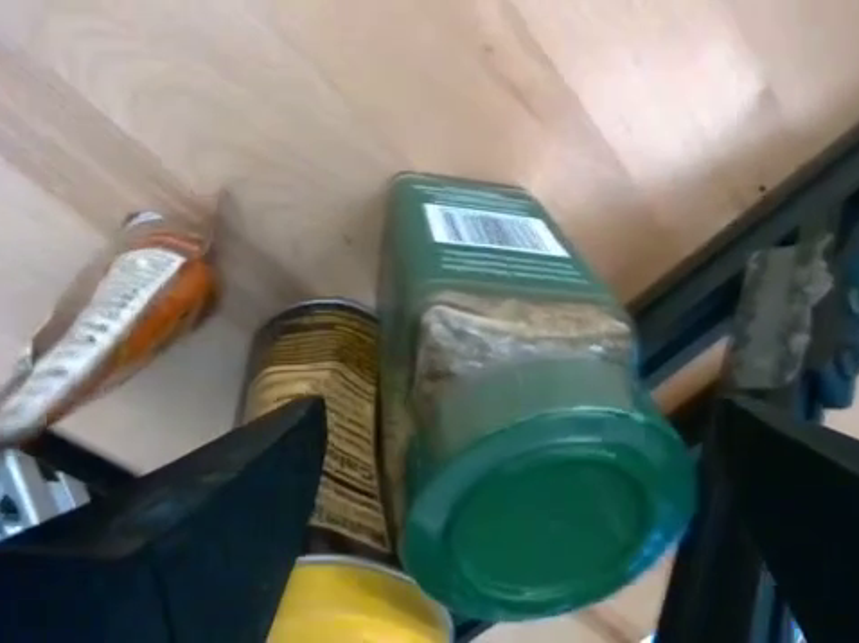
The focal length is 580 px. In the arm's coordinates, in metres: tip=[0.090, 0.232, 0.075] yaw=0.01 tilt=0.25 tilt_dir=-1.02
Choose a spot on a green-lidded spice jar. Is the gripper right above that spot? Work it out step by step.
Green-lidded spice jar: at (540, 464)
Going straight down, the gripper lands at: (528, 419)
Offset right in the image: about -0.005 m, after correcting for the viewing angle (in raw pixels, the point is right of the landing spot)
Offset up in the image: about 0.015 m, after correcting for the viewing angle (in raw pixels, the point is below the landing spot)
Image right, in the arm's axes = (cos(yaw), sin(yaw)) = (cos(0.01), sin(0.01)) = (1.000, 0.010)
Image up, in the arm's axes = (-sin(yaw), cos(yaw)) = (-0.010, 1.000)
Move = offset right * image right + offset up * image up = -0.005 * (1.000, 0.010) + 0.015 * (-0.010, 1.000) = (-0.005, 0.015) m
Target = tip + move = (0.090, 0.232) + (-0.005, 0.015) = (0.085, 0.247) m
Length of the move = sqrt((-0.005)^2 + 0.015^2) = 0.016 m
Lined up (within 0.02 m)? 0.016 < 0.02, so yes
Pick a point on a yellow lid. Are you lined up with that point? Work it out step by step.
Yellow lid: at (353, 600)
Going straight down, the gripper lands at: (528, 419)
Offset right in the image: about -0.033 m
Offset up in the image: about -0.013 m
Image right, in the arm's axes = (cos(yaw), sin(yaw)) = (cos(0.01), sin(0.01)) = (1.000, 0.010)
Image up, in the arm's axes = (-sin(yaw), cos(yaw)) = (-0.010, 1.000)
Move = offset right * image right + offset up * image up = -0.033 * (1.000, 0.010) + (-0.013) * (-0.010, 1.000) = (-0.033, -0.013) m
Target = tip + move = (0.090, 0.232) + (-0.033, -0.013) = (0.057, 0.219) m
Length of the move = sqrt((-0.033)^2 + (-0.013)^2) = 0.035 m
Lined up (within 0.02 m)? 0.035 >= 0.02, so no
